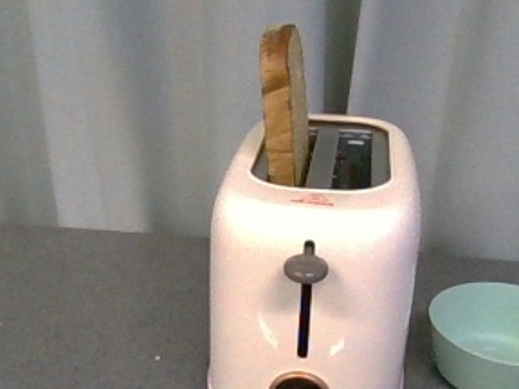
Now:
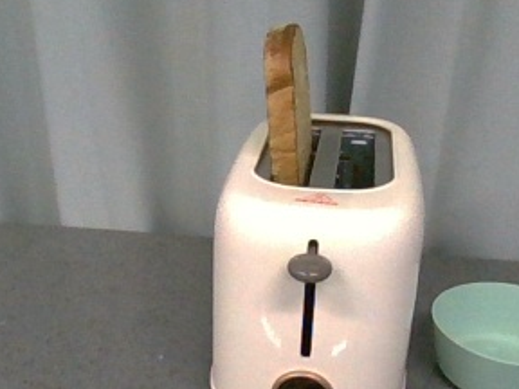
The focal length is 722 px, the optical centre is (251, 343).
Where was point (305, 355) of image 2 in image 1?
[302, 356]
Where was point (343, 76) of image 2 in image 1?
[340, 76]
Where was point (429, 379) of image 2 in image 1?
[427, 379]
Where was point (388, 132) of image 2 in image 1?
[385, 132]
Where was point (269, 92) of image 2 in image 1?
[265, 93]
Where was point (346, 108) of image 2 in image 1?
[343, 109]
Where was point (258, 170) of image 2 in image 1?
[255, 170]
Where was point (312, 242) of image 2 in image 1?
[308, 242]
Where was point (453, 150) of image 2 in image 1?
[450, 150]
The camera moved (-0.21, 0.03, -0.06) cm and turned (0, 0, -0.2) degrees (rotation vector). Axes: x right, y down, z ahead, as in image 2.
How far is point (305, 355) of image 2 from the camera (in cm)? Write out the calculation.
Same point in image 1: (302, 356)
Lens distortion: small
Without the rotation = (302, 356) rotated by (0, 0, 0.2) degrees = (302, 356)
Disparity in x = 302 − 305 = -3 px, too small to triangulate
Estimated depth ≈ 43.5 cm
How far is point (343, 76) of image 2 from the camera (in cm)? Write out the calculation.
Same point in image 1: (340, 76)
Lens distortion: small
Without the rotation = (340, 76) rotated by (0, 0, 0.2) degrees = (341, 76)
Disparity in x = 341 − 343 = -2 px, too small to triangulate
Estimated depth ≈ 67.3 cm
